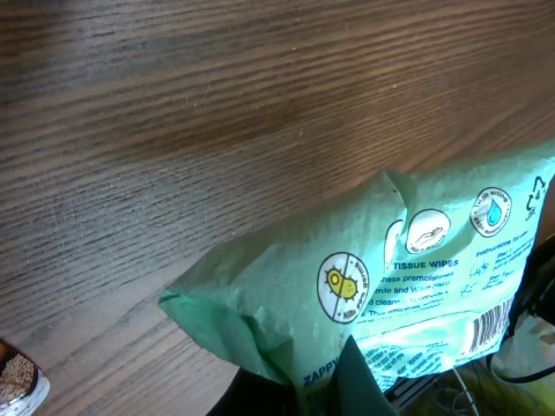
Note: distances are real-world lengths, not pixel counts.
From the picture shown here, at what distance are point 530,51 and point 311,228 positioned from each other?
259 mm

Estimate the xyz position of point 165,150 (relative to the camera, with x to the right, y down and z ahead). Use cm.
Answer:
(-4.2, -2.2, 14.7)

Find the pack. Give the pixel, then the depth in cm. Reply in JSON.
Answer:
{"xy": [416, 290], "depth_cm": 9.2}

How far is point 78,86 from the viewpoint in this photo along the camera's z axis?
123mm

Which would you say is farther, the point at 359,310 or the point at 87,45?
the point at 87,45

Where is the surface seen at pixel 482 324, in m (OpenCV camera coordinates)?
(0.063, 0.036, 0.111)

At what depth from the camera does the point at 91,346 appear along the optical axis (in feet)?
0.555

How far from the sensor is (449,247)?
8.9 centimetres

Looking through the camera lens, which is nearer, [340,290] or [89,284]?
[340,290]

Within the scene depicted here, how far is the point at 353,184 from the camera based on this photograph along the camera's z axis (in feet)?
0.686

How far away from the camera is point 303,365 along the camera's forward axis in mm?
64

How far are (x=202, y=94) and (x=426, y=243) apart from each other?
100 mm

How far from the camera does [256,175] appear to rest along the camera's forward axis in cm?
17.3

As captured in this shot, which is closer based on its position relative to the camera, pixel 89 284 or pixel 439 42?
pixel 89 284

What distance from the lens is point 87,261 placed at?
0.494ft

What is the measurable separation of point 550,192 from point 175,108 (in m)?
0.391

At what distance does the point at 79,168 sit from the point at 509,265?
0.141m

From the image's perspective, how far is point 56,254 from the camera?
144mm
